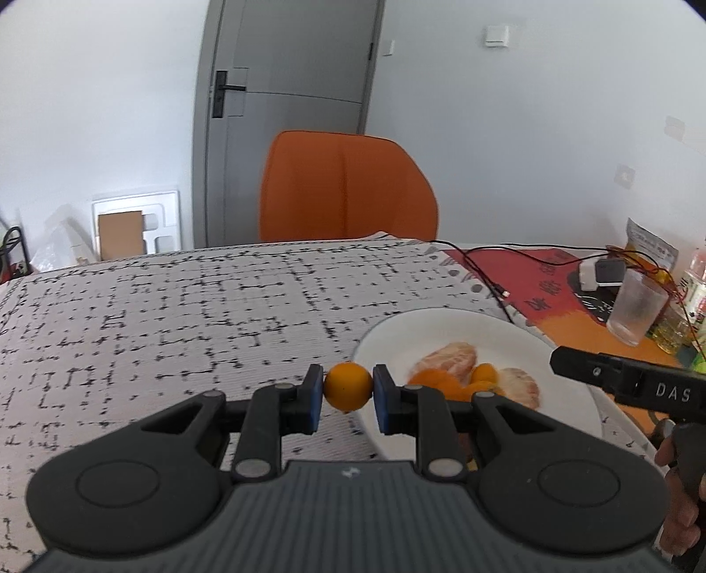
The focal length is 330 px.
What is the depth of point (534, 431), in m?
0.07
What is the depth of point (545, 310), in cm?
42.3
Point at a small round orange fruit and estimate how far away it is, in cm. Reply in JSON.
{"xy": [347, 382], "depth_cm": 12.9}
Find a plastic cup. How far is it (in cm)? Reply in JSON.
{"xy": [631, 323], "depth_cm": 36.7}
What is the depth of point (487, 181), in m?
0.98
